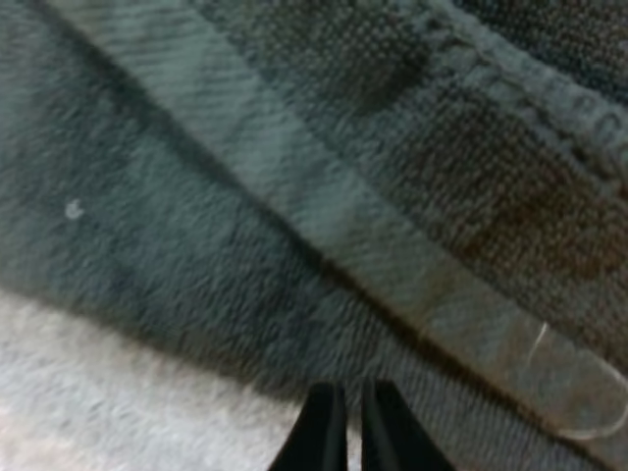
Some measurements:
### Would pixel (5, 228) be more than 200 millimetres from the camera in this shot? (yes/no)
no

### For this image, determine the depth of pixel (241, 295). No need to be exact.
140 millimetres

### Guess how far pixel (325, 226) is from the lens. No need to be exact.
131 millimetres

